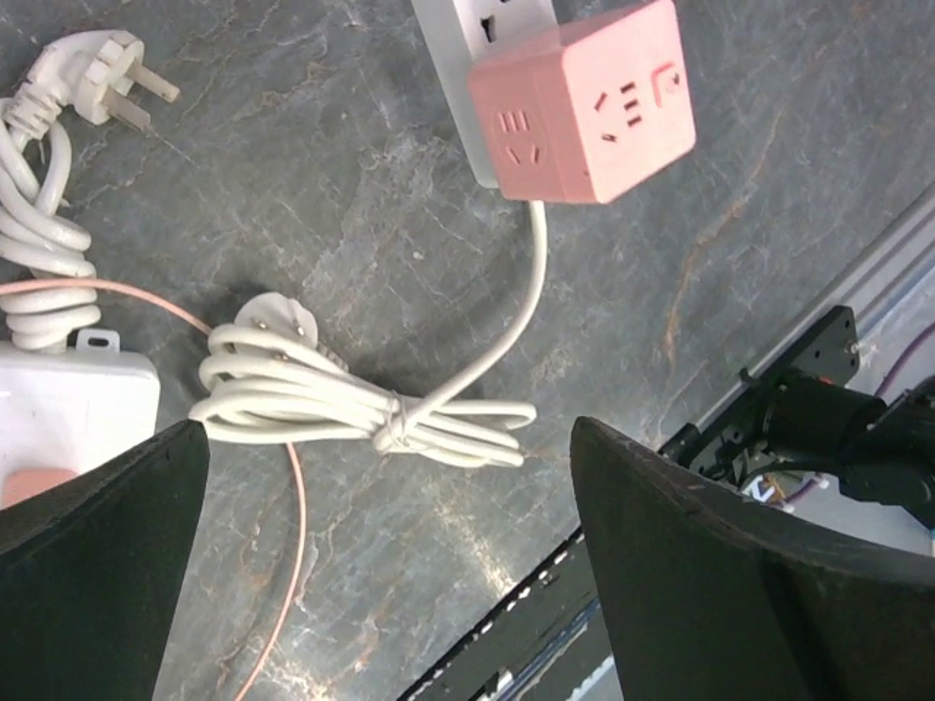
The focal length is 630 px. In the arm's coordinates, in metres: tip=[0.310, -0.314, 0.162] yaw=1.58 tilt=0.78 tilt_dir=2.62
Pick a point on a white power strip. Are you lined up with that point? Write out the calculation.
White power strip: pixel (16, 409)
Spot straight below the gripper: (259, 341)
Gap right in the image: about -0.085 m
Gap up in the image: about -0.016 m
Image right, in the arm's axes = (cos(yaw), sin(yaw)) = (cos(1.58), sin(1.58)) = (-0.009, 1.000)
Image up, in the arm's axes = (-sin(yaw), cos(yaw)) = (-1.000, -0.009)
Move = gap right * image right + gap up * image up = -0.085 * (-0.009, 1.000) + (-0.016) * (-1.000, -0.009) = (0.017, -0.085) m
Goal = tip + move = (0.310, -0.314) + (0.017, -0.085) = (0.327, -0.399) m
Length of the move = sqrt(0.017^2 + (-0.085)^2) = 0.087 m
Lined up (within 0.02 m)? 0.087 >= 0.02, so no
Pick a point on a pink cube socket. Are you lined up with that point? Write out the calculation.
Pink cube socket: pixel (579, 95)
Spot straight below the gripper: (259, 341)
Gap right in the image: about 0.104 m
Gap up in the image: about 0.090 m
Image right, in the arm's axes = (cos(yaw), sin(yaw)) = (cos(1.58), sin(1.58)) = (-0.009, 1.000)
Image up, in the arm's axes = (-sin(yaw), cos(yaw)) = (-1.000, -0.009)
Move = gap right * image right + gap up * image up = 0.104 * (-0.009, 1.000) + 0.090 * (-1.000, -0.009) = (-0.091, 0.103) m
Goal = tip + move = (0.310, -0.314) + (-0.091, 0.103) = (0.219, -0.211) m
Length of the move = sqrt((-0.091)^2 + 0.103^2) = 0.137 m
Lined up (within 0.02 m)? 0.137 >= 0.02, so no
